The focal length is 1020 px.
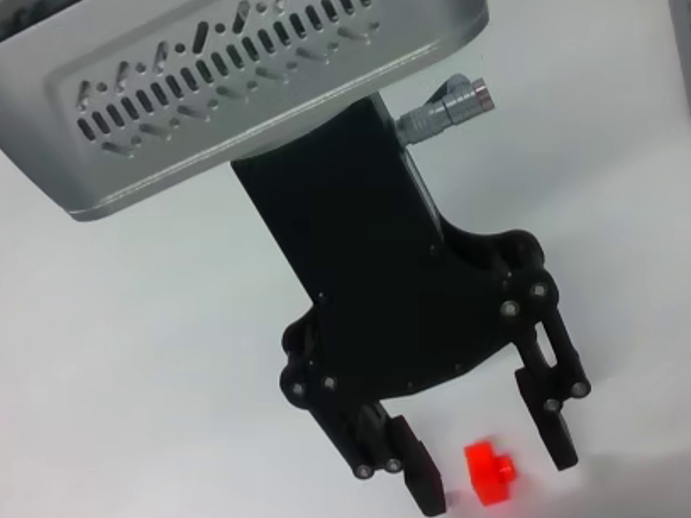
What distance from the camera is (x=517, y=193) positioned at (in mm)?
430

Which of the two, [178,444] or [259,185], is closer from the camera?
[259,185]

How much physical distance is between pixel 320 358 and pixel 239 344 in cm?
16.0

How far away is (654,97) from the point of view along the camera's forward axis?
1.429ft

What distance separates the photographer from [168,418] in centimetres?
42.3

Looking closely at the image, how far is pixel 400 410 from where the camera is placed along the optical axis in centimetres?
38.8

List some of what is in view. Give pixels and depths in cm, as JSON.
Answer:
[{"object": "small red block", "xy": [495, 473], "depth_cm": 34.6}]

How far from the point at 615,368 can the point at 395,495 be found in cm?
9.0

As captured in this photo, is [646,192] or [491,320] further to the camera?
[646,192]

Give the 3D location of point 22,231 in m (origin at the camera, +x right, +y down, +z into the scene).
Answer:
(-0.167, -0.015, 0.531)

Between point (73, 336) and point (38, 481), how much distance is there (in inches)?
2.82

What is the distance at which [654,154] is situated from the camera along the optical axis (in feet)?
1.367

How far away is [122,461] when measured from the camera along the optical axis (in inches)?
16.50

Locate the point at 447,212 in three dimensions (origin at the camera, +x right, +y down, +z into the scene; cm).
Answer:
(4.4, -2.0, 43.7)

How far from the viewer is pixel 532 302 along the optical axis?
0.272m

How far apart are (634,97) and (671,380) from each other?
0.453ft

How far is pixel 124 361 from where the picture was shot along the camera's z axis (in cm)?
45.2

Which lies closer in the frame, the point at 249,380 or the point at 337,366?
the point at 337,366
